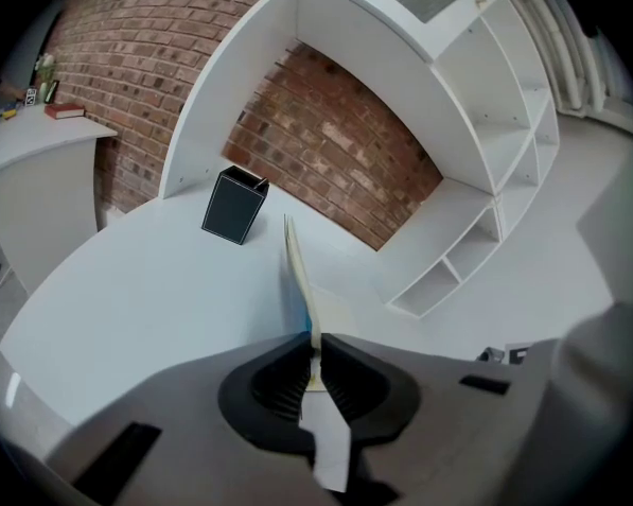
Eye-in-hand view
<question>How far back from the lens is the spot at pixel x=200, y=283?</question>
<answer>0.199 m.</answer>
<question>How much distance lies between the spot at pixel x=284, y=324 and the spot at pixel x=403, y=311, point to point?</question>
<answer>0.531 m.</answer>
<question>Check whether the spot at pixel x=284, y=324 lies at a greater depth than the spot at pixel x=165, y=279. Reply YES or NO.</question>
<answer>YES.</answer>
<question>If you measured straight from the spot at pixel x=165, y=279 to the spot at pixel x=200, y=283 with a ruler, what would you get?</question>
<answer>0.049 m.</answer>
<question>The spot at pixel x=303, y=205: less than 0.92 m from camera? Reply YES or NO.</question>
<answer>YES.</answer>
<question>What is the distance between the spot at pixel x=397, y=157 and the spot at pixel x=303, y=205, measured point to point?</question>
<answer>0.409 m.</answer>
